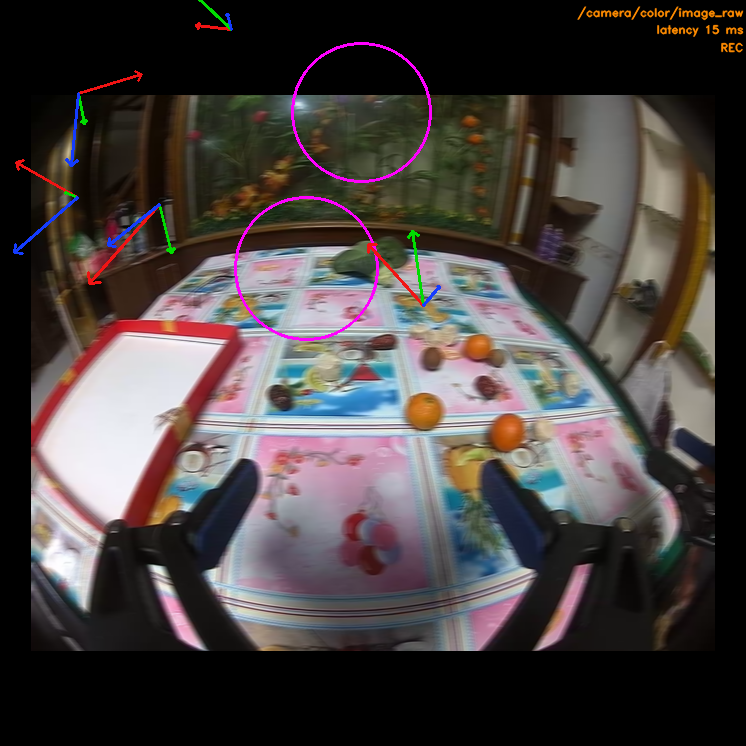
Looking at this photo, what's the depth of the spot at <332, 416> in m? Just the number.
0.229

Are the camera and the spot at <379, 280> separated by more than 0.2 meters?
Yes

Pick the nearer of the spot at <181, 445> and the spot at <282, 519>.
spot at <282, 519>

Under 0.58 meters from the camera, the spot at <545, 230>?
No

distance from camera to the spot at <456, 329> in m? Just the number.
0.314

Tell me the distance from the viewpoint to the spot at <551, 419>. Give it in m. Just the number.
0.243

